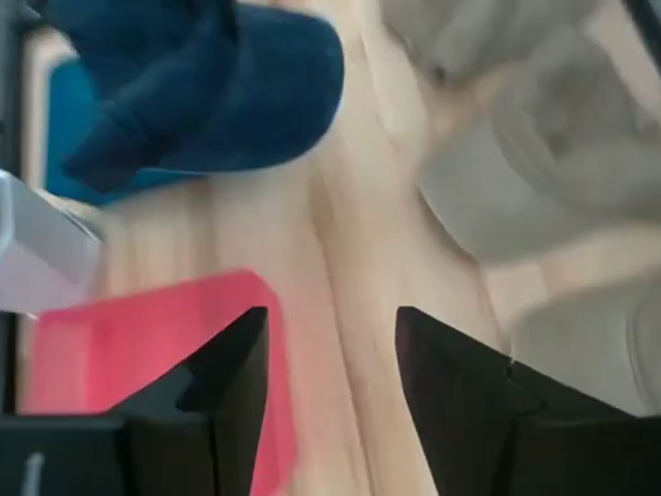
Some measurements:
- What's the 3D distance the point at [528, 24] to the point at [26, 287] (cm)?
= 55.1
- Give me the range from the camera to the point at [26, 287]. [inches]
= 16.3
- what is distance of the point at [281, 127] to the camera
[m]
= 0.290
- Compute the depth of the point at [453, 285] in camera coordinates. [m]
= 0.420
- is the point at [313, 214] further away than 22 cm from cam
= Yes.
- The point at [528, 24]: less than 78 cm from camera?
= Yes.
